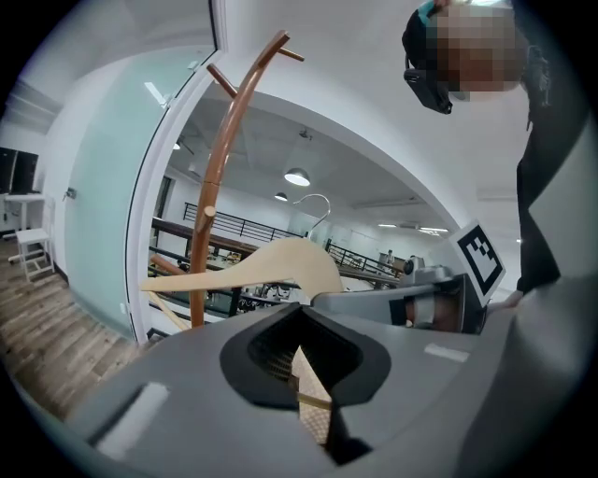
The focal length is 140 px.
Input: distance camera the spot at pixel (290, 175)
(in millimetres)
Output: 2723
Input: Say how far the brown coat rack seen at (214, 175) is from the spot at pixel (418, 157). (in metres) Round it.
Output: 2.24
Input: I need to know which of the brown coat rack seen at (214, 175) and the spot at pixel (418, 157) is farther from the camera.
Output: spot at pixel (418, 157)
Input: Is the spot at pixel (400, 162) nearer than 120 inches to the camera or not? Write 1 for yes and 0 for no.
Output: 1
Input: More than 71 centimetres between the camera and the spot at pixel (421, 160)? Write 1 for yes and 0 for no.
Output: 1
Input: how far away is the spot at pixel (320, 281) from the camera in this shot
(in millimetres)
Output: 145
